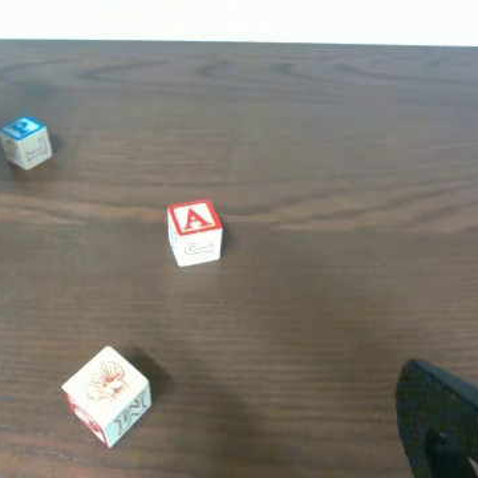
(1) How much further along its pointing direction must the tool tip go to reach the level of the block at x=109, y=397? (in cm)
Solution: approx. 7.9 centimetres
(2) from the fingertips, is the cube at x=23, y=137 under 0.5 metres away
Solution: yes
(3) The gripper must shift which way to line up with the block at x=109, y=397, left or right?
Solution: left
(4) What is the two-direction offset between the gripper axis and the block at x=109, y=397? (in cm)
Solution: 3.4 centimetres left, then 8.0 centimetres down
